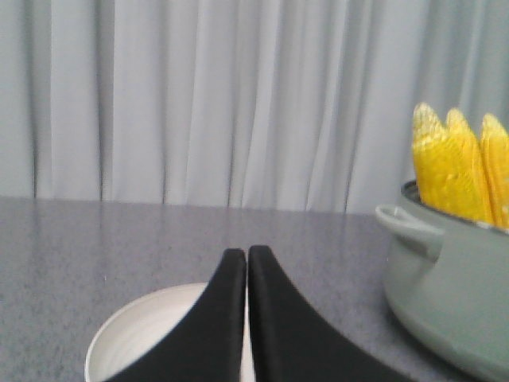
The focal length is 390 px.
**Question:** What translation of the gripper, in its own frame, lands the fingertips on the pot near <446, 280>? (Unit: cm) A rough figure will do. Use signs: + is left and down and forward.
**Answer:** -17, 13, 17

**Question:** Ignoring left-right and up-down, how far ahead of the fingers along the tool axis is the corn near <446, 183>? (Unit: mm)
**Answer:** 229

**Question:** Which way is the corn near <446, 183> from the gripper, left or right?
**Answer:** right

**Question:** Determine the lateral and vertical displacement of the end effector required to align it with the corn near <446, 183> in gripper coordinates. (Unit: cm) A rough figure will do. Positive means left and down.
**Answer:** -19, 7

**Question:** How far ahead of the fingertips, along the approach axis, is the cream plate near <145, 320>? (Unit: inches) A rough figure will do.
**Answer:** 7

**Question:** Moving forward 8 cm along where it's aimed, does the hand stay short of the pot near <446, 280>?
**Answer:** Yes

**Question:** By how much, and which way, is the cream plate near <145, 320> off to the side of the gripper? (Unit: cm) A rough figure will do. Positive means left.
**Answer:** 9

